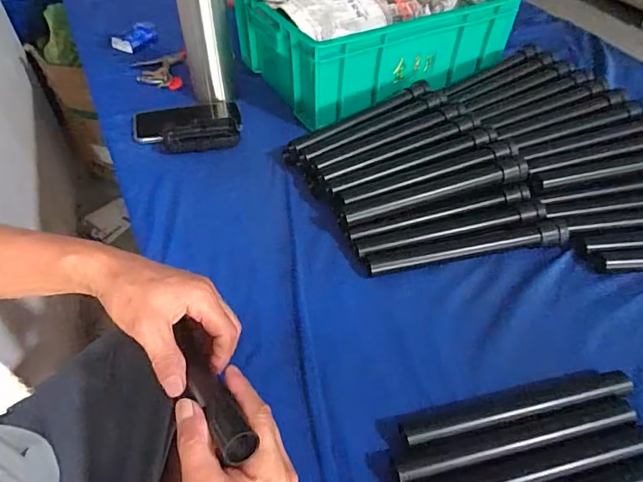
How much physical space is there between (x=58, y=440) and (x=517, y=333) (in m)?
0.489

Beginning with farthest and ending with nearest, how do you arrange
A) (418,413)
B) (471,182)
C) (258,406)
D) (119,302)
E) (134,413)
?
(471,182), (134,413), (418,413), (119,302), (258,406)

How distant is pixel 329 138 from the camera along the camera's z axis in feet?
2.069

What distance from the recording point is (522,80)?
732 millimetres

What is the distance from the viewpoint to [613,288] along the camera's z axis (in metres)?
0.511

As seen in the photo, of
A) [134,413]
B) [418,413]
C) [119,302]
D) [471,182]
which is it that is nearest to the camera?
[119,302]

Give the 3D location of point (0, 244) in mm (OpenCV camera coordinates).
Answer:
(-257, 3, 366)

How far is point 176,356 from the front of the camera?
0.368 metres

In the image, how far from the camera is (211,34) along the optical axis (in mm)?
680

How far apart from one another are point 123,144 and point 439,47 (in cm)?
50.9

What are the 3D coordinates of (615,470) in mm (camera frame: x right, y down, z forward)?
(241, 188, 372)

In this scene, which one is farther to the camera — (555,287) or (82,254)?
(555,287)

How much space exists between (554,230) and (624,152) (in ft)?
0.575

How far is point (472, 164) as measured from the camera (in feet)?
1.926

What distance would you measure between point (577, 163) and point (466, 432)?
1.316 ft

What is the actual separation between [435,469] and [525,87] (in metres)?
0.602

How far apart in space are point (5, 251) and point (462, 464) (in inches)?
16.07

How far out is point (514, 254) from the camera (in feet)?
1.758

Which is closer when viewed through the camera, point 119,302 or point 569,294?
point 119,302

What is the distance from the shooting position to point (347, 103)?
717mm

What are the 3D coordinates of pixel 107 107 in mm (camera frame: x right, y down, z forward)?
(-342, -214, 731)

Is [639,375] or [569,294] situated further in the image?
[569,294]

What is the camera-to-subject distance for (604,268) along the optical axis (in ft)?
1.727
